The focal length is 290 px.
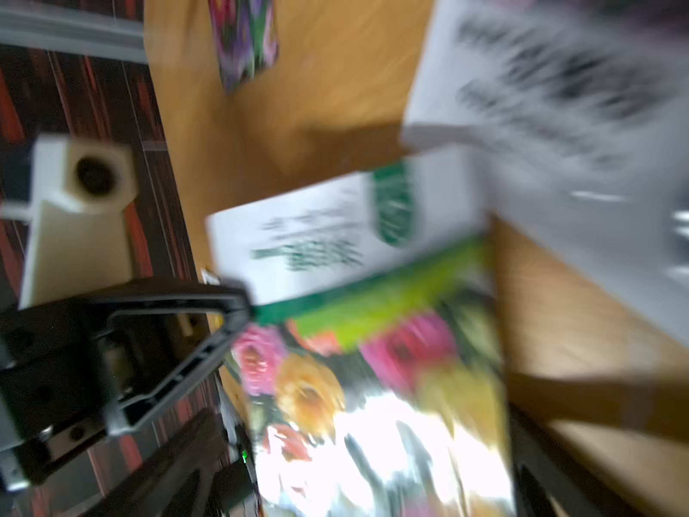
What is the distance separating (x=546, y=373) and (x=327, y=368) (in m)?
0.074

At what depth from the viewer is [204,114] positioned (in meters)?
0.326

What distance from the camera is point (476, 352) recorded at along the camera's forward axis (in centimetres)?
8.8

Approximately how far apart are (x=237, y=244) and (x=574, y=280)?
0.117 m

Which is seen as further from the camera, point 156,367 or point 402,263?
point 156,367

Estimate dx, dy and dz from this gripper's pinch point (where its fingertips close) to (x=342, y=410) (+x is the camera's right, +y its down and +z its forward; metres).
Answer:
(-0.003, 0.006, 0.019)

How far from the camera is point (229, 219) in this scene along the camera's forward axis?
12.4cm

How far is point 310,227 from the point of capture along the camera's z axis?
112 mm

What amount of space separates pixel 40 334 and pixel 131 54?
73.7 centimetres

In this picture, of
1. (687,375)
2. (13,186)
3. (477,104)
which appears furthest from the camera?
(13,186)

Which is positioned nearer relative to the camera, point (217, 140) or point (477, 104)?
point (477, 104)

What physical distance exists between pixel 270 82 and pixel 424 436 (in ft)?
0.646

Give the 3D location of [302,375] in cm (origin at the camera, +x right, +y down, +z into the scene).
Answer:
(-1.8, 4.6, 12.4)

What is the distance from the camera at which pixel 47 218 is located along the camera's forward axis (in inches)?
5.13

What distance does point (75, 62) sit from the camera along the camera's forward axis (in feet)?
1.877

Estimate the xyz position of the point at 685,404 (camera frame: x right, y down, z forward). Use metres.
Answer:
(0.074, 0.030, 0.062)

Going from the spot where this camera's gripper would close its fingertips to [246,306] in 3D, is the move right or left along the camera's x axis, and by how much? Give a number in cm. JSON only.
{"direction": "left", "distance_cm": 4.5}

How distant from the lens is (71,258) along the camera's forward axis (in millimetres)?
132

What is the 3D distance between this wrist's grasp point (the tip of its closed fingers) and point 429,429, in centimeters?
2.6

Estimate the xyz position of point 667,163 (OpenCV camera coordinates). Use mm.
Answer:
(64, -18, 56)

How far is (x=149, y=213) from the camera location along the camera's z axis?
66.2 centimetres

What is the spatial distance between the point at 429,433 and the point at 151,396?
0.397ft

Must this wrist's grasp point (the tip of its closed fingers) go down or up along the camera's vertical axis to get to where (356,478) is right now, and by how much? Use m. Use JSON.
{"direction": "down", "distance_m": 0.031}

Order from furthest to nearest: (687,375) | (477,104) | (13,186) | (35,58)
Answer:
(35,58) > (13,186) > (477,104) > (687,375)

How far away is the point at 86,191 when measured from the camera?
0.455 feet

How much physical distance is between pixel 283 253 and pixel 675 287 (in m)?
0.111

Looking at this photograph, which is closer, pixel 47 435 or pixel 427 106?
pixel 427 106
